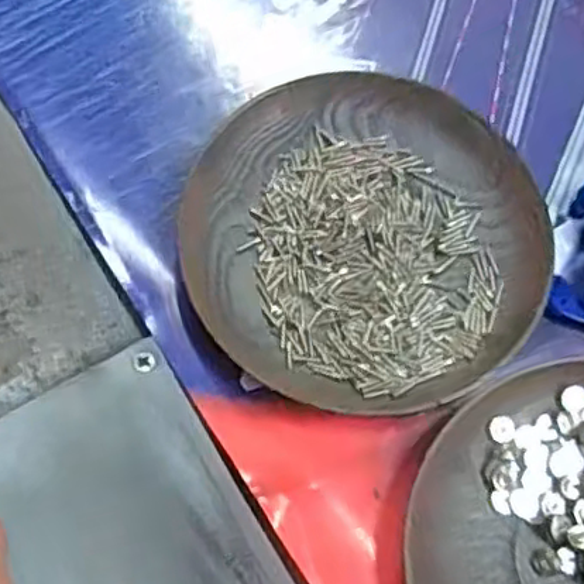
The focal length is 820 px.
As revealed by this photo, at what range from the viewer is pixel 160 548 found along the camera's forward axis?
0.795 feet

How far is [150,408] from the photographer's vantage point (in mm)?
256

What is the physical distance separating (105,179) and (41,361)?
0.068 m

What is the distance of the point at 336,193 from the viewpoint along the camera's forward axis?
278 mm

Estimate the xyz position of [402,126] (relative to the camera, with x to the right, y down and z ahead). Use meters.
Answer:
(0.038, -0.058, 0.290)

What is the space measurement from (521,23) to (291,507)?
0.198 m

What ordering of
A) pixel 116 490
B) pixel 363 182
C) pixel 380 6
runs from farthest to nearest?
pixel 380 6 > pixel 363 182 > pixel 116 490

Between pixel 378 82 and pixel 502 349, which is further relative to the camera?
pixel 378 82

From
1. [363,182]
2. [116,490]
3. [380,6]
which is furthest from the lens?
[380,6]

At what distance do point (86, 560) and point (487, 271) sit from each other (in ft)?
0.510

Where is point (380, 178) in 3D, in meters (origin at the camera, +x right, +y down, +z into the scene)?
(0.030, -0.039, 0.283)

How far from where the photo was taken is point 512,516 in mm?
249

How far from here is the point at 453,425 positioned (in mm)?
249

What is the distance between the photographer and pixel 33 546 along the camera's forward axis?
24.1cm

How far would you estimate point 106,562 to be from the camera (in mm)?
241

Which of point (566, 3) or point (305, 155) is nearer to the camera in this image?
point (305, 155)

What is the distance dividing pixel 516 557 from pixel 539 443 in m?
0.034

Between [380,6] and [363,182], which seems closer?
[363,182]

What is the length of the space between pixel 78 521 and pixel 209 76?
6.49 inches

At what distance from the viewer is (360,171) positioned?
28.3cm

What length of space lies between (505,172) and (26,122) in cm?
17.1

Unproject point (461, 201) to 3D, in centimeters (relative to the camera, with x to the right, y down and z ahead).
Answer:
(5.7, -3.1, 28.3)

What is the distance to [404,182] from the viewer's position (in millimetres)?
284
